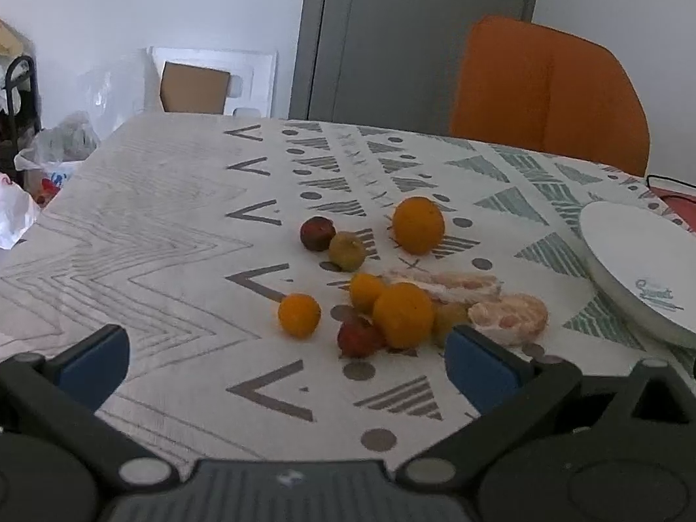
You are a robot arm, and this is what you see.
After a 180-degree roll of the camera about its lens axis, is the small orange near (299, 313) pictured to the left or right of the large orange near (404, 313)?
Answer:
Right.
If the large orange near (404, 313) and the small orange near (299, 313) swapped places, would the large orange near (404, 313) end up farther left in the picture?
Answer:
Yes.
